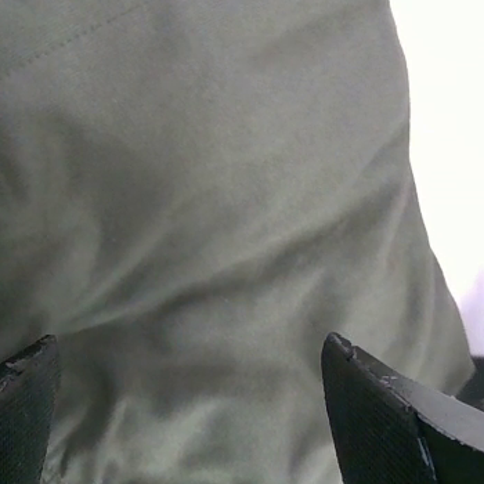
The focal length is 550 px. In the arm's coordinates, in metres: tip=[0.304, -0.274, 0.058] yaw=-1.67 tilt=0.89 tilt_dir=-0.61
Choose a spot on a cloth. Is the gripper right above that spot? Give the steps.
Cloth: at (133, 154)
Going straight down, the gripper lands at: (111, 326)
Error right in the image ≈ 0.002 m
Error up in the image ≈ 0.055 m
Image right, in the arm's axes = (cos(yaw), sin(yaw)) = (cos(-1.67), sin(-1.67)) = (-0.099, -0.995)
Image up, in the arm's axes = (-sin(yaw), cos(yaw)) = (0.995, -0.099)
Move = error right * image right + error up * image up = 0.002 * (-0.099, -0.995) + 0.055 * (0.995, -0.099) = (0.055, -0.007) m
Goal = tip + move = (0.304, -0.274) + (0.055, -0.007) = (0.359, -0.281) m
Distance to move = sqrt(0.055^2 + (-0.007)^2) = 0.055 m
Lined up (within 0.02 m)? 0.055 >= 0.02, so no
